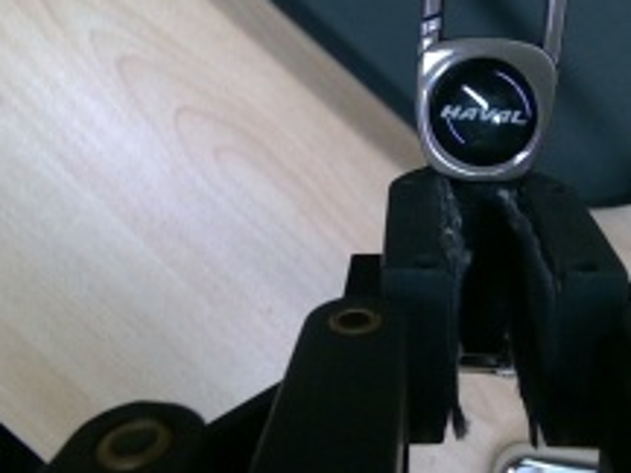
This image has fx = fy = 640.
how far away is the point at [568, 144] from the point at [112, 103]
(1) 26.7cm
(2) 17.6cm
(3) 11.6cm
2
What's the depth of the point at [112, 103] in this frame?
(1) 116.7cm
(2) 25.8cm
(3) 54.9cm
2
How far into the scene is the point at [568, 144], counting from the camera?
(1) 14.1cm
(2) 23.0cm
2
